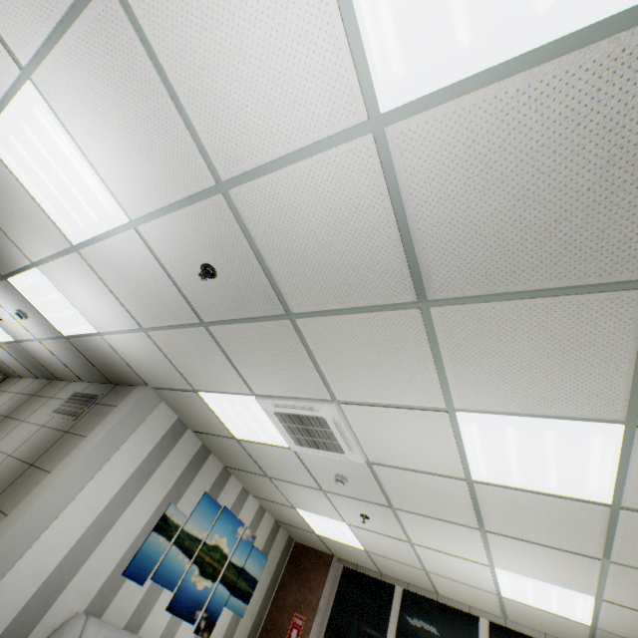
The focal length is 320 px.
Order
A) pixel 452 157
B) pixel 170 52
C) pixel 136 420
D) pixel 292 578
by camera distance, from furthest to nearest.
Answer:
pixel 292 578 > pixel 136 420 > pixel 170 52 > pixel 452 157

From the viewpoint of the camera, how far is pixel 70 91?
193 cm

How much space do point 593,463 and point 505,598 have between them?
3.67 meters

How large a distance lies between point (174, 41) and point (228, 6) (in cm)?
35

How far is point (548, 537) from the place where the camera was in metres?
3.02

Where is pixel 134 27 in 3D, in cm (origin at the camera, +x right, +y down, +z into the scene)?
(-91, -144, 157)

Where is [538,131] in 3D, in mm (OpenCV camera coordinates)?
(850, -727, 1233)

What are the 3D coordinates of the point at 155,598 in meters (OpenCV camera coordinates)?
(-2.25, 3.83, 4.38)

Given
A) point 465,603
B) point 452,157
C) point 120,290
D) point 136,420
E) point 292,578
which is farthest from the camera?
point 292,578

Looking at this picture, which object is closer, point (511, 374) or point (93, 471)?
point (511, 374)

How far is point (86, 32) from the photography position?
1.67m

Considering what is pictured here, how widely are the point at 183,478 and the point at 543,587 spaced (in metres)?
4.88

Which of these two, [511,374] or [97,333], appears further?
[97,333]

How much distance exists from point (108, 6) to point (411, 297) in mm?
2135

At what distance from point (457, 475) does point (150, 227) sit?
11.1 ft

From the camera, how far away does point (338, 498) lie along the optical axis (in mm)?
4449

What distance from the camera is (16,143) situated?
7.87 ft

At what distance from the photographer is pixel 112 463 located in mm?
4043

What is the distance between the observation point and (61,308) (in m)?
3.98

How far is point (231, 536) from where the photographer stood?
5.53 meters

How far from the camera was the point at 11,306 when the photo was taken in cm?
460

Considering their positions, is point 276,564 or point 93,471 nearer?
point 93,471

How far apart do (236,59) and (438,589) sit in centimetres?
726
